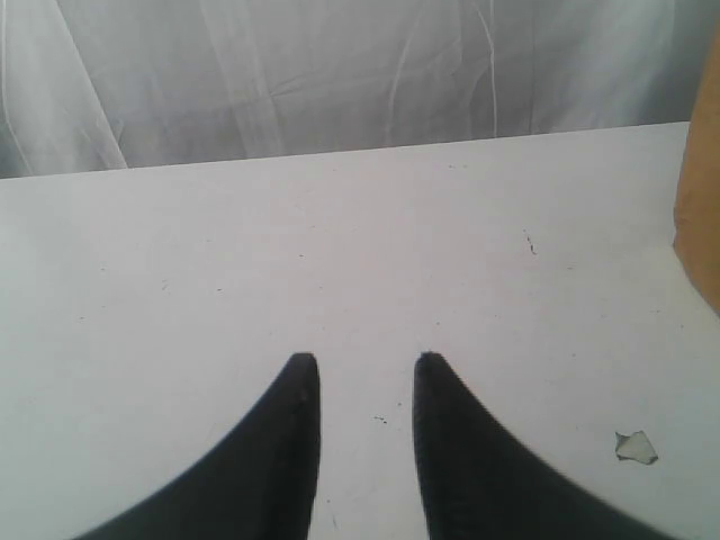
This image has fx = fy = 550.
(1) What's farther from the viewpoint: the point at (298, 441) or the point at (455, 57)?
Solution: the point at (455, 57)
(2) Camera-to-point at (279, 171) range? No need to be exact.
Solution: 0.72 m
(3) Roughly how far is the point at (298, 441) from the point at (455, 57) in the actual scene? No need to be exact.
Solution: 0.73 m
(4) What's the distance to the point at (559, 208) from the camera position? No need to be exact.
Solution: 0.54 m
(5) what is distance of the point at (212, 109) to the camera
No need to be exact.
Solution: 0.80 m
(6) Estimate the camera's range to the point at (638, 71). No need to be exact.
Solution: 0.73 m
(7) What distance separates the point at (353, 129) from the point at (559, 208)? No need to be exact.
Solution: 0.36 m
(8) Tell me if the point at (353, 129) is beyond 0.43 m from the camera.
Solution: yep
